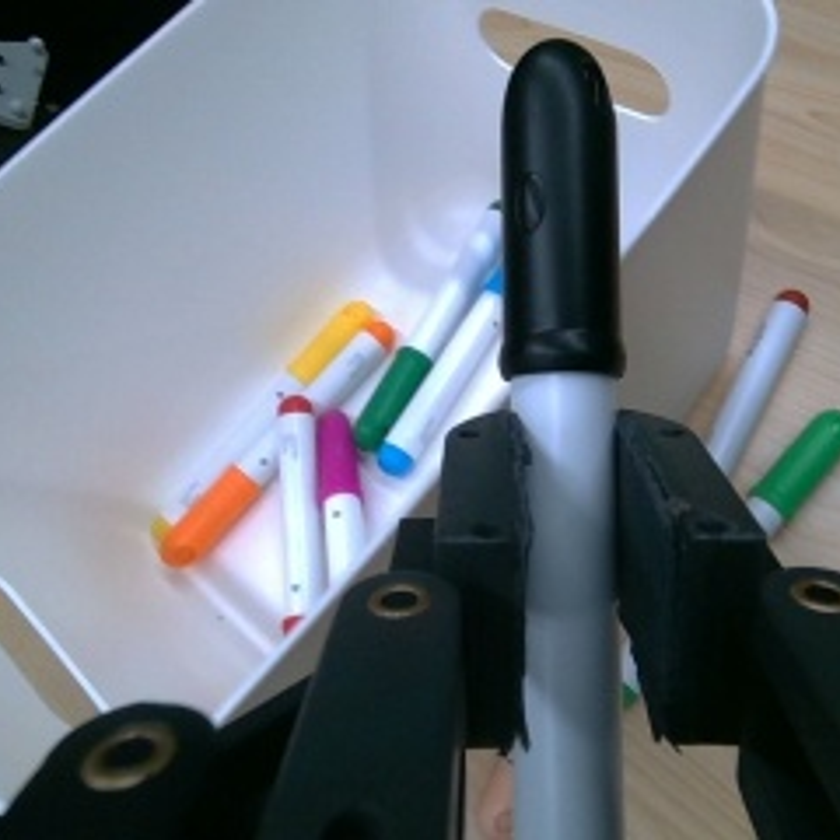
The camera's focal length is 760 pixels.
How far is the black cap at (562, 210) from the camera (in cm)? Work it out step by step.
Real span: about 1.6 cm
Edge pixels: (502, 210), (617, 210)
Span in pixels = 617 - 502 = 115 px
Depth = focal length * real span / span in pixels = 760 * 1.6 / 115 = 10.6 cm
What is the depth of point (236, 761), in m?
0.063
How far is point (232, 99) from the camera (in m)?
0.273
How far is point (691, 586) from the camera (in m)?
0.075
